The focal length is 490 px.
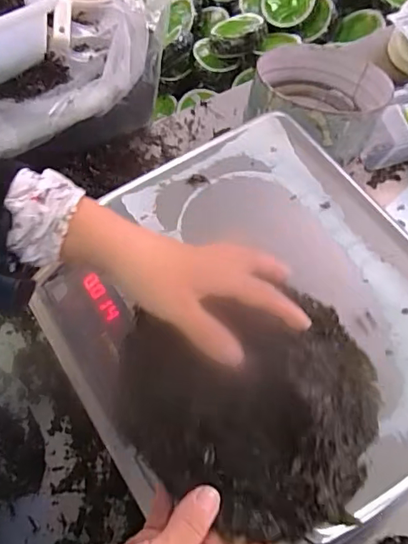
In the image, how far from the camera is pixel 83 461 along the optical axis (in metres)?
0.64

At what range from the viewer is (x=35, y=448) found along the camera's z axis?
0.64 m

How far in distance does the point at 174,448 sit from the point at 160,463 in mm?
14

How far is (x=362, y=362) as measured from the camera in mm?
424

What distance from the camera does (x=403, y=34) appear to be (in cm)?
94.1

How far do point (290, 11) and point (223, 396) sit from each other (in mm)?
1589

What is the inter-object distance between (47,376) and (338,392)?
1.342ft

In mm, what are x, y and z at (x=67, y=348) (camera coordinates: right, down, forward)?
(-140, 77, 486)

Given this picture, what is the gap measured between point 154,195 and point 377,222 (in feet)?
0.67

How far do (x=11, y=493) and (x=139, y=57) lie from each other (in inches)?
24.96

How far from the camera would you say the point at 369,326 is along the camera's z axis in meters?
0.45

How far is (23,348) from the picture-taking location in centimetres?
67.9

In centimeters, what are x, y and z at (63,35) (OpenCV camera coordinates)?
(-20.6, -34.6, 67.6)

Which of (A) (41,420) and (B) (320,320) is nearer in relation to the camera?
(B) (320,320)

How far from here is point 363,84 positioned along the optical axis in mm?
830

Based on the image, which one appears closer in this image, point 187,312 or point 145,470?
point 187,312

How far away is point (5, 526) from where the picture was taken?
0.60 meters

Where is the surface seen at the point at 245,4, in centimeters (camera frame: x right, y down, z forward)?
(12.8, -92.4, 171.5)

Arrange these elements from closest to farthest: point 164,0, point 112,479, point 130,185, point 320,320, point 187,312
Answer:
point 187,312 → point 320,320 → point 130,185 → point 112,479 → point 164,0

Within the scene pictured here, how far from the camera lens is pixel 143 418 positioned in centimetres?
35.9

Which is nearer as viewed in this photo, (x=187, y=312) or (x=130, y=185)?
(x=187, y=312)

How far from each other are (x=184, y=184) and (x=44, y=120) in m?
0.31

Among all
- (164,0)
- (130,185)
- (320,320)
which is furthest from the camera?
(164,0)
